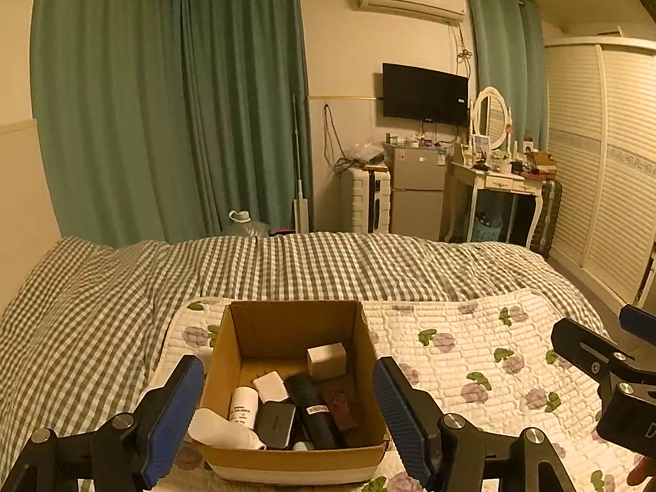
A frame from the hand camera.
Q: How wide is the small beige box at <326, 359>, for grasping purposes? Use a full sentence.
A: Edge to edge, the small beige box at <326, 359> spans 5.5 cm.
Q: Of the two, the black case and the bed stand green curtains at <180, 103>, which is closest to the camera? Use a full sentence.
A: Between the bed stand green curtains and the black case, the nearer to the camera turns out to be the black case.
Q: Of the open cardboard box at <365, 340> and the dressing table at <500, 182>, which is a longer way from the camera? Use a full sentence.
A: As for the open cardboard box at <365, 340> and the dressing table, the farther away is the dressing table.
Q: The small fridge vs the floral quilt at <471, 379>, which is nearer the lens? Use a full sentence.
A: Of the small fridge and the floral quilt, nearest the camera position is the floral quilt.
